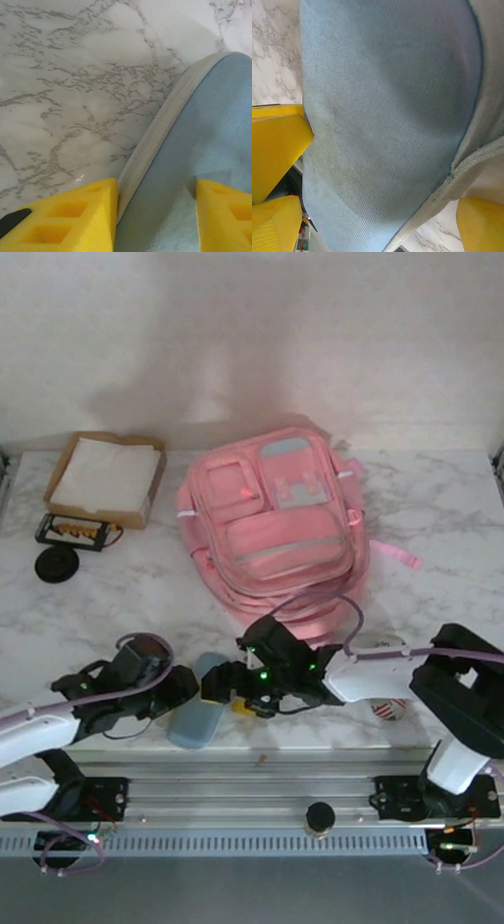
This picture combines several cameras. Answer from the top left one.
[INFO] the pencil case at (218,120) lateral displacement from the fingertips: 1.1 in to the right
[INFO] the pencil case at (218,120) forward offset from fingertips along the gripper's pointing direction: 0.6 in
